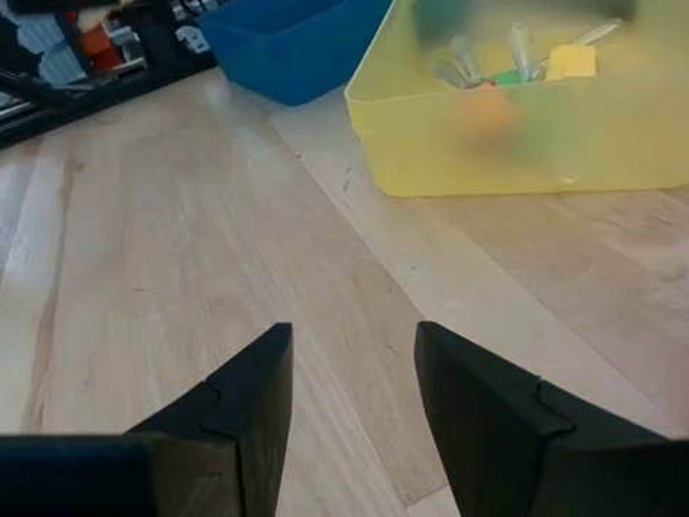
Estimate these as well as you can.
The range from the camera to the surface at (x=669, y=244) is 23 cm.
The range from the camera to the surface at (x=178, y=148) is 42 cm.
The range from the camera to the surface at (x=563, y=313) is 21 cm.
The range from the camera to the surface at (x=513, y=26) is 40 cm.
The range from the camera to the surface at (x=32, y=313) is 28 cm.
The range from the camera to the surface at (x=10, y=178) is 45 cm.
